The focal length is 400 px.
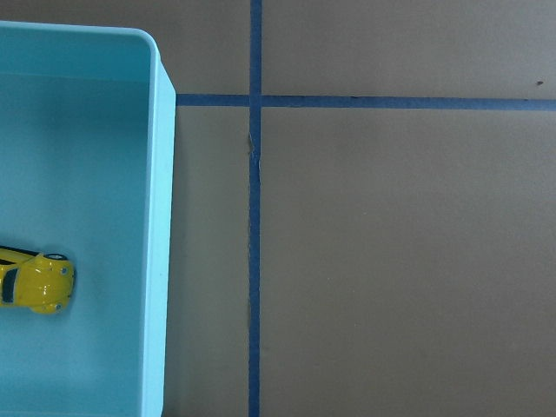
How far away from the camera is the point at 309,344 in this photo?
37.6 cm

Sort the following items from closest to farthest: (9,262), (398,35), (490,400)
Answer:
(9,262), (398,35), (490,400)

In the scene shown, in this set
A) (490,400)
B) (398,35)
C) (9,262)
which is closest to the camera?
(9,262)

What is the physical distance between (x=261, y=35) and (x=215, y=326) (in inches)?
10.49

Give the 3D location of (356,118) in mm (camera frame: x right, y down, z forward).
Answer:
(70, -80, 364)

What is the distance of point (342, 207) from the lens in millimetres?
369

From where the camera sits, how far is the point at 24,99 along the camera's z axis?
1.140 feet

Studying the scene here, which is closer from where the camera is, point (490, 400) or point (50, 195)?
point (50, 195)

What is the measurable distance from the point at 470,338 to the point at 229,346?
8.97 inches

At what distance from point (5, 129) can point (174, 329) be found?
0.230m

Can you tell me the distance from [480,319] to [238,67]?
0.325m

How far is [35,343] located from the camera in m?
0.361

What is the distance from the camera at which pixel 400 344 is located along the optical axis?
37.9 cm

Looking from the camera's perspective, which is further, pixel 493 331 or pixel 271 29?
pixel 493 331

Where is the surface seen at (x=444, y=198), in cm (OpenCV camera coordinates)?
(15.3, -0.8, 37.2)

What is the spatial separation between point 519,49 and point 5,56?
0.433 meters

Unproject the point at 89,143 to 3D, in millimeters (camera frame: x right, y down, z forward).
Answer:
(-167, -56, 352)

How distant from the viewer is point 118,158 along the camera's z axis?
1.162 feet

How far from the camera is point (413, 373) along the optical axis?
0.382m

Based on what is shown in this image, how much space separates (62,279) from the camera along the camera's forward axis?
347 millimetres

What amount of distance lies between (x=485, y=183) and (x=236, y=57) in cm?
25.5

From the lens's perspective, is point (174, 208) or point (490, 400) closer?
point (174, 208)

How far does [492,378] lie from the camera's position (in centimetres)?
38.5
